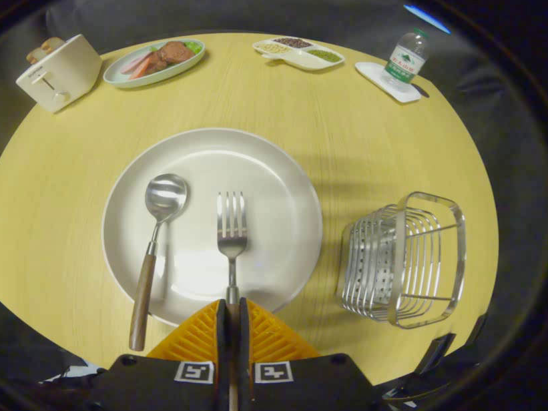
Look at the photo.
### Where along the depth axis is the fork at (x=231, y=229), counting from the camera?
roughly 19.2 centimeters

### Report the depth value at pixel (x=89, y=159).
roughly 22.6 centimeters

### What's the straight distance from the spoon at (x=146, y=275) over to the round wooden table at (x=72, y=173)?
roughly 23.2 centimeters

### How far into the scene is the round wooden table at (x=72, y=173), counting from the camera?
roughly 21.5 centimeters

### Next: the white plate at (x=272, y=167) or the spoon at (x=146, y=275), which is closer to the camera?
the spoon

